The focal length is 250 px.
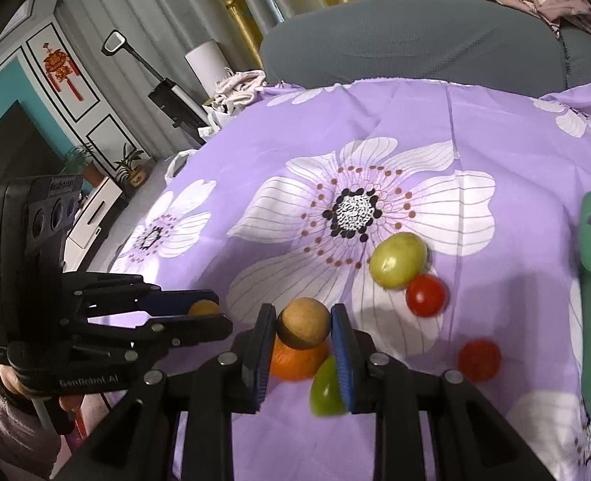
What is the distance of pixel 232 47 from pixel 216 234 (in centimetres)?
115.8

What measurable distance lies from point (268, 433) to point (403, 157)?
0.256 metres

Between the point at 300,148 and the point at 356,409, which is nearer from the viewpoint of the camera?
the point at 356,409

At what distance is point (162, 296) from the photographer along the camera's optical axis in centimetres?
15.3

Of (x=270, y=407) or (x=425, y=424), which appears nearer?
(x=425, y=424)

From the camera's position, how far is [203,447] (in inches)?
1.59

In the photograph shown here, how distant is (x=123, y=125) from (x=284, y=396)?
2.560 meters

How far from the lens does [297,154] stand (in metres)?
0.316

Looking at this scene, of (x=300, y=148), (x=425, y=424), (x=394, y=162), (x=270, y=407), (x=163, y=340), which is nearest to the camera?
(x=425, y=424)

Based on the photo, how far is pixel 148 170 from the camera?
2.003m

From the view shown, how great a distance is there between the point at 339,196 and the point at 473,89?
0.358 meters

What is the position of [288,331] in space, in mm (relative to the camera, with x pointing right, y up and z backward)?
(-3, -40, -106)

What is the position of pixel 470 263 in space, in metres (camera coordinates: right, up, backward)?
(0.123, -0.016, -0.145)

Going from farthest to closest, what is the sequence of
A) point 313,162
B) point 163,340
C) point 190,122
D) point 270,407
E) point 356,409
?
point 190,122, point 313,162, point 270,407, point 163,340, point 356,409

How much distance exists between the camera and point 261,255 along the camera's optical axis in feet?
0.718

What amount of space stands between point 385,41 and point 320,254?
1.632ft

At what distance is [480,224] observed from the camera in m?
0.148

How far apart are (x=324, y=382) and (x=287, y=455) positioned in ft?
0.189

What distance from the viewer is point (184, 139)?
171.1cm

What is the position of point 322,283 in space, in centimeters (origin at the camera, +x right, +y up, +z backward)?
(2.2, -3.4, -19.4)

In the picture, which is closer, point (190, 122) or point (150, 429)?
point (150, 429)

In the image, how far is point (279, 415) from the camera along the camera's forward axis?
13.3cm

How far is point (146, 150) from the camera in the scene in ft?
6.505
